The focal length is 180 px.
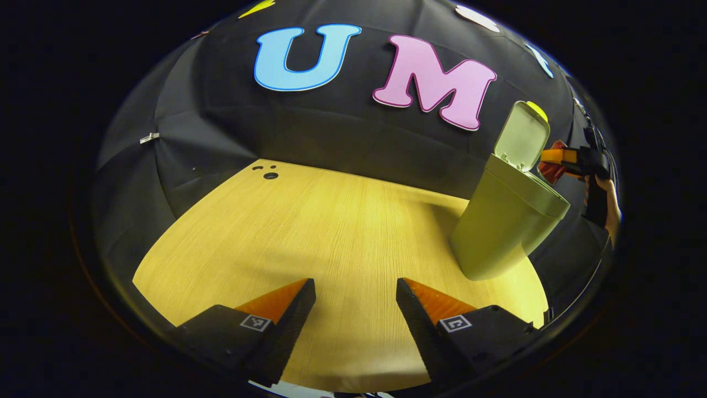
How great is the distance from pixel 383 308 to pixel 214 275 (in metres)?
0.339

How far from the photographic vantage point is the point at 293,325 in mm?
87

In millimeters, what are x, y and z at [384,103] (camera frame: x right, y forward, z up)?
(90, 437, 336)

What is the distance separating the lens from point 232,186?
492mm

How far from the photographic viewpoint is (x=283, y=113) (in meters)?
0.480

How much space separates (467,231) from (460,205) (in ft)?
1.123

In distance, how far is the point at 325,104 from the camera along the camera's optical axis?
0.454 metres

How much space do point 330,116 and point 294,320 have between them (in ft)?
1.850

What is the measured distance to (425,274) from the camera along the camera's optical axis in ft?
1.174

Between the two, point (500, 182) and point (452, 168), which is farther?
point (452, 168)

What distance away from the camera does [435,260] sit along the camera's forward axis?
400 mm

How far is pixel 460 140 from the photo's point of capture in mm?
474

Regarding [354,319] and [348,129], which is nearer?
[354,319]

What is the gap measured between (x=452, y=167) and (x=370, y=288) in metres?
0.521

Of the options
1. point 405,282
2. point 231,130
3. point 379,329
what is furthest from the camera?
point 231,130

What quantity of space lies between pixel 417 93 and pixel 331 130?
0.995ft

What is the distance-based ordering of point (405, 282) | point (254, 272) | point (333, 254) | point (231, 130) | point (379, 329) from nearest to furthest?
point (405, 282) < point (379, 329) < point (254, 272) < point (333, 254) < point (231, 130)

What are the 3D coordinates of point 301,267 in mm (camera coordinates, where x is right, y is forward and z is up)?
(-105, 319, -143)

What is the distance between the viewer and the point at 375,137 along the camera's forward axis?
526mm

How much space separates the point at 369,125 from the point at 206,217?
1.854 feet

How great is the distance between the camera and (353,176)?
2.238ft

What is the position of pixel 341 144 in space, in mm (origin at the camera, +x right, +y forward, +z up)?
(-42, 560, 227)

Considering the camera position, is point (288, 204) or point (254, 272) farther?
point (288, 204)
